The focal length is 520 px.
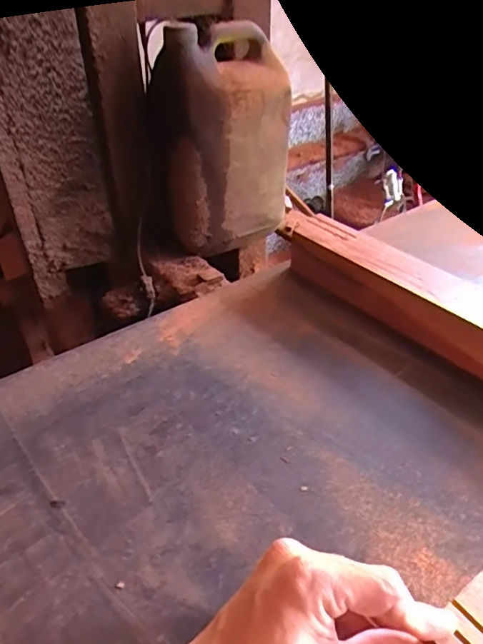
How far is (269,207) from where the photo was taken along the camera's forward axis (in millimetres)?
749

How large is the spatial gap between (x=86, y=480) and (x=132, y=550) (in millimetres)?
71

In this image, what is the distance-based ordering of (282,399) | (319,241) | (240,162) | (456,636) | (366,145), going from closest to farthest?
(456,636), (282,399), (319,241), (240,162), (366,145)

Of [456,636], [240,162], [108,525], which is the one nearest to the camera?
[456,636]

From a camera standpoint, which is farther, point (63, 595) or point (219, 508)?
point (219, 508)

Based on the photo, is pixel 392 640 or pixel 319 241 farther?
pixel 319 241

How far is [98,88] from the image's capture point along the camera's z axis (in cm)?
65.2

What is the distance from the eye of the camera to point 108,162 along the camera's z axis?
710 millimetres

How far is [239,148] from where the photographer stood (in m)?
0.674

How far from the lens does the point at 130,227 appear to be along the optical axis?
744 millimetres

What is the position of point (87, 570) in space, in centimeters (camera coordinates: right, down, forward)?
(-10.3, 16.6, 34.6)

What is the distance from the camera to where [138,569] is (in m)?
0.346

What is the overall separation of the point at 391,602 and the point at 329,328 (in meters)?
0.308

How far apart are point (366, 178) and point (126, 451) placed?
1.715m

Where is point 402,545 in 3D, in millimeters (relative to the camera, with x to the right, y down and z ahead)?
(112, 155, 358)

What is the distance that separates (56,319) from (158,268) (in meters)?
0.184

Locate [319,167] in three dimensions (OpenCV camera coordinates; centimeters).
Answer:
(26.2, -52.4, 174.9)

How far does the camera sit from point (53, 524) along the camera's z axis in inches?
14.62

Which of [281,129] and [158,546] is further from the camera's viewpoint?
[281,129]

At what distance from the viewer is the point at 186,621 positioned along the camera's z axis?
32.1cm

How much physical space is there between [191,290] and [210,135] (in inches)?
7.74

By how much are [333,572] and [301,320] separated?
0.312 m

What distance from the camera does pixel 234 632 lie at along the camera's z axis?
25.8 centimetres
